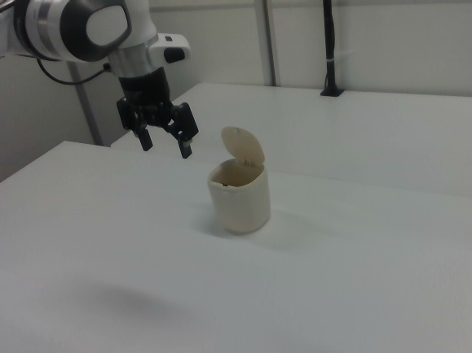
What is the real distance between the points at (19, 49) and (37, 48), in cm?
3.6
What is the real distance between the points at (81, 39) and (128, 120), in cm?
25.1
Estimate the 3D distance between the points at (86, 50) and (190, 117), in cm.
21.6
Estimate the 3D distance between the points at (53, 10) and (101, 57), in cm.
8.3
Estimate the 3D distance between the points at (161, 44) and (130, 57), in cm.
5.3
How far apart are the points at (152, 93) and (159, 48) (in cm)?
7.4
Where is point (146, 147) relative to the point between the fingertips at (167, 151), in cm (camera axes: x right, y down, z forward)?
-4.2, -0.9, 1.1
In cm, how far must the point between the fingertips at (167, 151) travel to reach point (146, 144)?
4.5
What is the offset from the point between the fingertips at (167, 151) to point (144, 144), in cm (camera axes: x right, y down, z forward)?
-4.4, -1.4, 0.6
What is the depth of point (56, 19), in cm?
64.4
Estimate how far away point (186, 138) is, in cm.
84.6
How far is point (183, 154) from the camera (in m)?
0.881
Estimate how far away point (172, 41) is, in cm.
78.6
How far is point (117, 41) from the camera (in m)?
0.698
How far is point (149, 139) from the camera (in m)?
0.930
